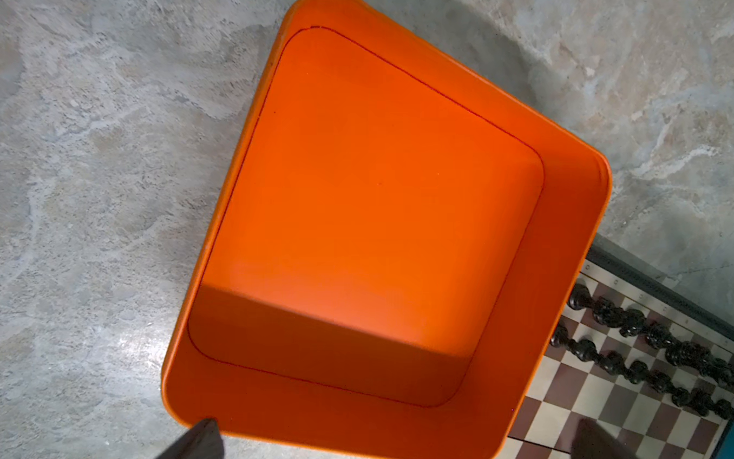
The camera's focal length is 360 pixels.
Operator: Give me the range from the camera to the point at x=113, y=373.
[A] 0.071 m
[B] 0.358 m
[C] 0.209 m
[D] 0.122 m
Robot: [C]
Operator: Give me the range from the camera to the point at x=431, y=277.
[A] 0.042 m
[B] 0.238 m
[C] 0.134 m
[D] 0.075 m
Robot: [B]
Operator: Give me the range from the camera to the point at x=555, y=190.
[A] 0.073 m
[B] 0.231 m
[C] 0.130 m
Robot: [B]
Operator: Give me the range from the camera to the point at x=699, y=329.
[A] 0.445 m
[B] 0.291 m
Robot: [B]
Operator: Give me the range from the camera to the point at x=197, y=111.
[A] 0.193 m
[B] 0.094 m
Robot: [A]
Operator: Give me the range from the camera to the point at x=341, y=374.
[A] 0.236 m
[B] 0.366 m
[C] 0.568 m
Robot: [A]
